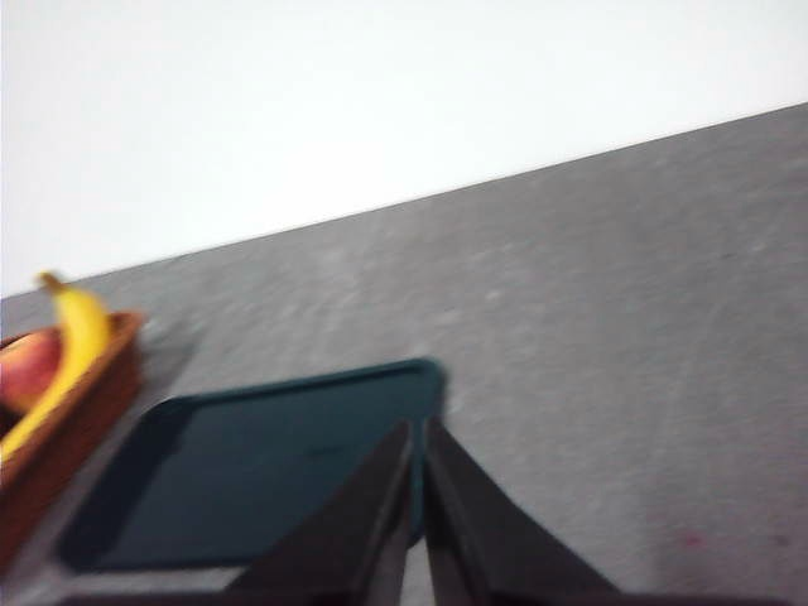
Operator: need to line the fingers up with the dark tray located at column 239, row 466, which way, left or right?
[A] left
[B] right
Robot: A
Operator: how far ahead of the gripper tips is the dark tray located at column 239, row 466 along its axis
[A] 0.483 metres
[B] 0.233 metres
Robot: B
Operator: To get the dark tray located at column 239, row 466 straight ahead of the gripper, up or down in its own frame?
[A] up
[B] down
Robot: B
